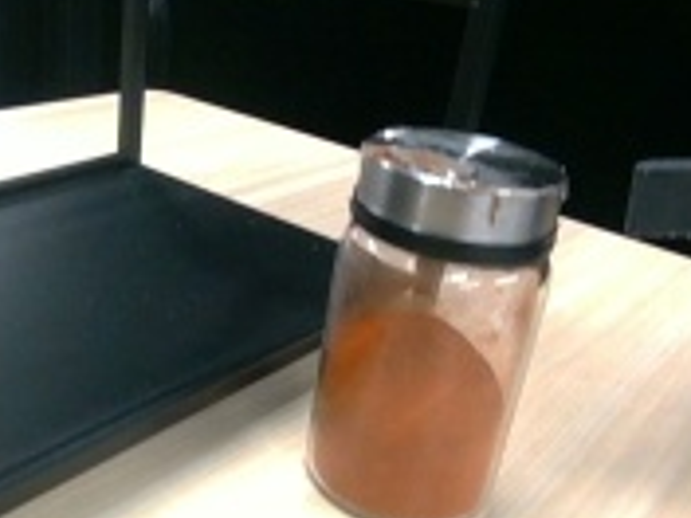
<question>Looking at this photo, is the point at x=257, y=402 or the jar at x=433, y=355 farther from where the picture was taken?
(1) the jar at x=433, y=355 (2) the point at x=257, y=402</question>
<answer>(2) the point at x=257, y=402</answer>
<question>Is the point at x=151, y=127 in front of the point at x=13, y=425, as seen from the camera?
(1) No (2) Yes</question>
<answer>(1) No</answer>
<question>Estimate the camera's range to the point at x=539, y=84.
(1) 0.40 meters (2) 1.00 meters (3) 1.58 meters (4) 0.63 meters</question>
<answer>(2) 1.00 meters</answer>
